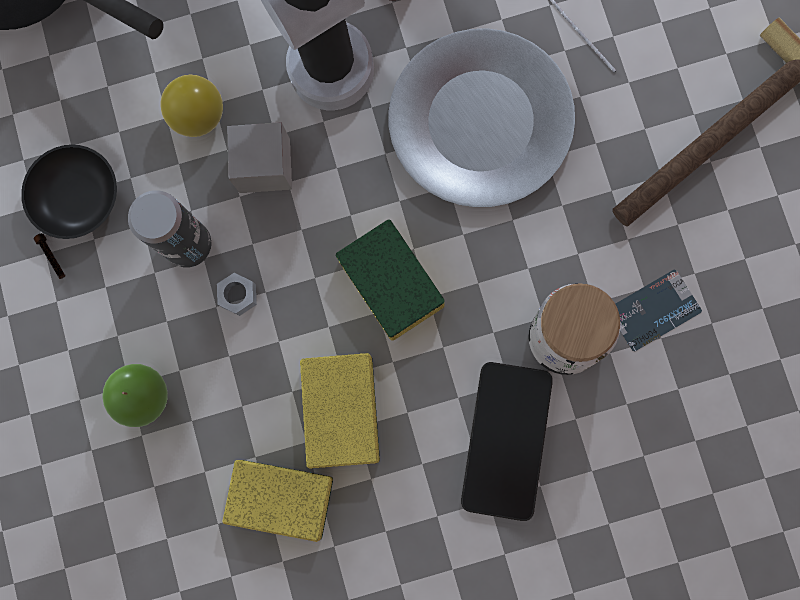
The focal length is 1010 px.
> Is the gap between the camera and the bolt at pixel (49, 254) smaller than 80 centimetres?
No.
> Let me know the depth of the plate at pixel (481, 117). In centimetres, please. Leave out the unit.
111.6
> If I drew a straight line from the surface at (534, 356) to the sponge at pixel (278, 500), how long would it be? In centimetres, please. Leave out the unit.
30.5
